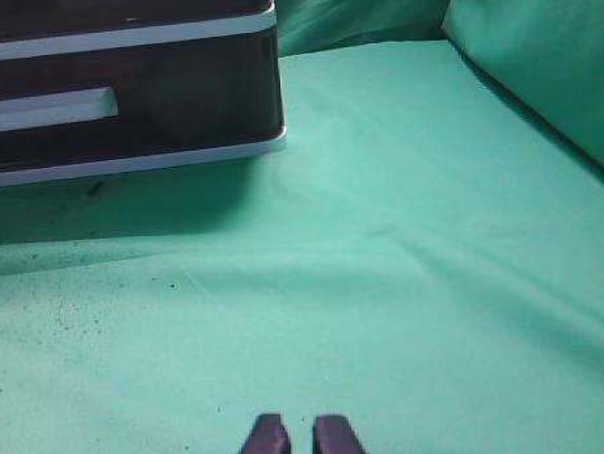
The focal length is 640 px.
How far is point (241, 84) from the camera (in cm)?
45.0
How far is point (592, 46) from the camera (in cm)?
41.4
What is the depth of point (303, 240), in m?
0.380
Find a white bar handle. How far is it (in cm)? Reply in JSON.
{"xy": [60, 108], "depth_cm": 42.8}
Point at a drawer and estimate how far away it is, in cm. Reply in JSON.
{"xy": [131, 108], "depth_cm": 44.9}
